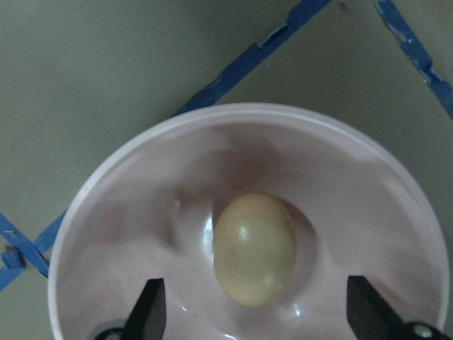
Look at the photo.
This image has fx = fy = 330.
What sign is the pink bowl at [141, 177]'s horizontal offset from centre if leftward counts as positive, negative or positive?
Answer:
positive
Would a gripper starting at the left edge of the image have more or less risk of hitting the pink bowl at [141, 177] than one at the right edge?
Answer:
more
